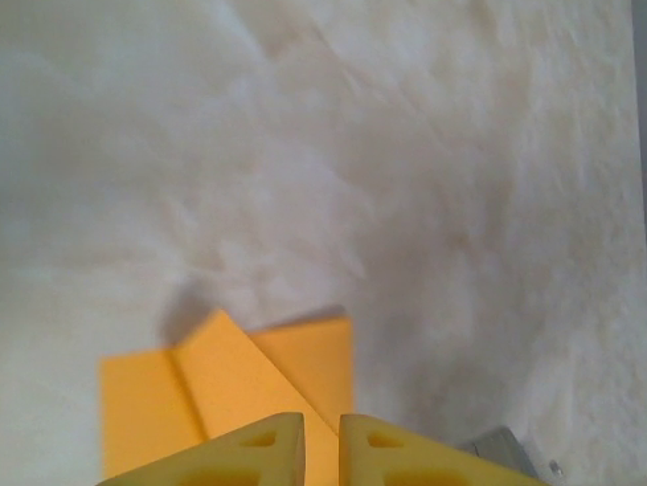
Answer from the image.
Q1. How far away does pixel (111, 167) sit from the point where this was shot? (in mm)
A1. Roughly 140 mm.

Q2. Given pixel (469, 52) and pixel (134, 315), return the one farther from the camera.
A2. Pixel (469, 52).

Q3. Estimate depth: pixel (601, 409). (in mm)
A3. Roughly 433 mm.

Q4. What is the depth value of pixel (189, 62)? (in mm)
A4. Roughly 158 mm.

